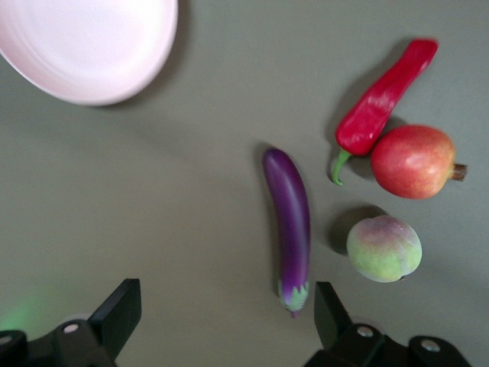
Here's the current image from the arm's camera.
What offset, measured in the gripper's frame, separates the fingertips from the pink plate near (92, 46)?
It's 15.4 centimetres left, 19.7 centimetres up and 16.4 centimetres forward.
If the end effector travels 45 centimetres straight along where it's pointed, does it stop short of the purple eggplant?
no
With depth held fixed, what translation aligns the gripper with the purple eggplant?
5.9 centimetres right and 0.5 centimetres up to line up with the purple eggplant.
